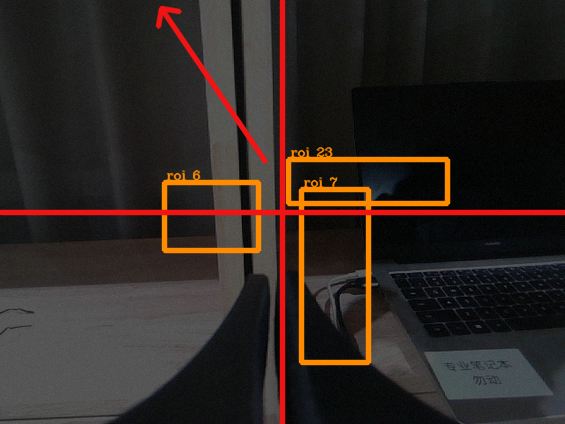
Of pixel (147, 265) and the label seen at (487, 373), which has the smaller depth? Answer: label seen at (487, 373)
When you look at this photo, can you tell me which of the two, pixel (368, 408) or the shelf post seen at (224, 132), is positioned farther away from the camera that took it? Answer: shelf post seen at (224, 132)
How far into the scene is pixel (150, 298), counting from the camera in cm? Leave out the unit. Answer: 46.8
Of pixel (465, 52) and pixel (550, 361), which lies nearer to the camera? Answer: pixel (550, 361)
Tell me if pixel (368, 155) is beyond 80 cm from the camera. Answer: No.
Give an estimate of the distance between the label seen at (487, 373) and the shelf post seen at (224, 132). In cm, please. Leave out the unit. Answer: 26.9
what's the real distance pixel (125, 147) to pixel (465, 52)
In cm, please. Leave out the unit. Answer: 50.2
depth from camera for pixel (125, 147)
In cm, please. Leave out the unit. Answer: 63.3
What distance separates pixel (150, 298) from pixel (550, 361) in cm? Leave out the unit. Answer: 37.1
